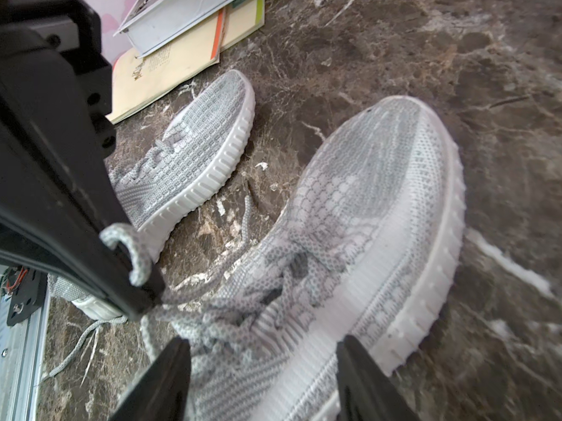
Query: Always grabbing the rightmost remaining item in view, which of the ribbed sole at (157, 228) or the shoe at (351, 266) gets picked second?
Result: the ribbed sole
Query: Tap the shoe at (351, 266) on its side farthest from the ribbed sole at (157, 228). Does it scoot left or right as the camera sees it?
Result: left
